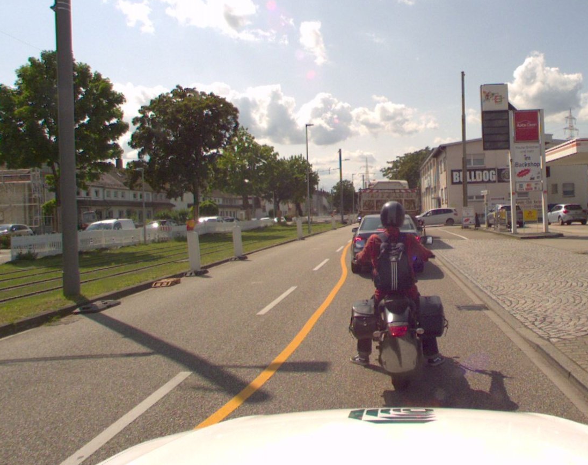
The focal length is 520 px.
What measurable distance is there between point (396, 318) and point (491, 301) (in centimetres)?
448

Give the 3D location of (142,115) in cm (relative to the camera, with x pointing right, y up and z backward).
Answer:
(-1175, 941, -4453)

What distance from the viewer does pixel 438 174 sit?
187 ft

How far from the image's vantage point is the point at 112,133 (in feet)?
90.0

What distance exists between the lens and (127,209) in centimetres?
7114

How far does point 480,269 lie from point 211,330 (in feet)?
25.1

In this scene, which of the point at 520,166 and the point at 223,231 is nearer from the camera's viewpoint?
the point at 520,166

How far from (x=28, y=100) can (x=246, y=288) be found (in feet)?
68.5

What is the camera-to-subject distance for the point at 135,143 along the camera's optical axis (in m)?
42.5

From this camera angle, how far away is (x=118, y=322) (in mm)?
8651

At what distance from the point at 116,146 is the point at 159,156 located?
14.1 m

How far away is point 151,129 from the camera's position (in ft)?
138

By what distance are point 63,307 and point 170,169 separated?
30.8 m

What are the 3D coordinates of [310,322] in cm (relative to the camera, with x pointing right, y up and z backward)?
(28, -124, -746)

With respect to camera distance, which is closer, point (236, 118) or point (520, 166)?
point (520, 166)

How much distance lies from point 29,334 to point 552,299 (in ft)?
25.9

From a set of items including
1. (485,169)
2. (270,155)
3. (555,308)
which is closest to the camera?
(555,308)

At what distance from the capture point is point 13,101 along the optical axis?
26.4 meters

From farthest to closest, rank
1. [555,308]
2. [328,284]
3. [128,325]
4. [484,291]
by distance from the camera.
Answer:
[328,284]
[484,291]
[128,325]
[555,308]

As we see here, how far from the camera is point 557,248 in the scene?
15.9 m

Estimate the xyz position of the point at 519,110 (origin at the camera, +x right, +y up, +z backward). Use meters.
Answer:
(11.04, 5.87, -23.72)

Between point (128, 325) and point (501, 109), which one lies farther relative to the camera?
point (501, 109)

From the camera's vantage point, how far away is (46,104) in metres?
25.8
